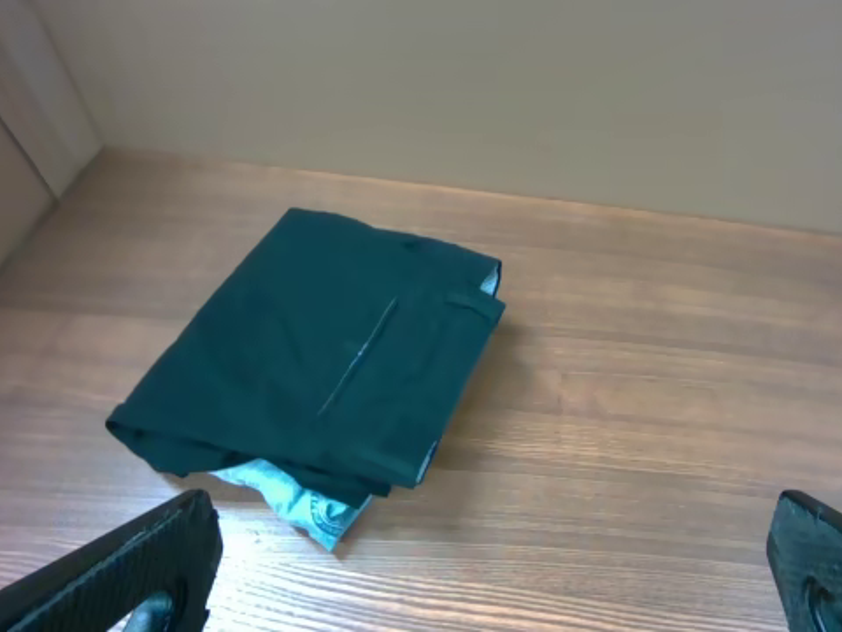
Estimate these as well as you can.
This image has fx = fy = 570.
You're trying to reach the black fabric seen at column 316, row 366. Move left or right? Left.
In gripper-forward terms, how far away is the black fabric from the tips in cm? Don't use digits. Thirty-five centimetres.
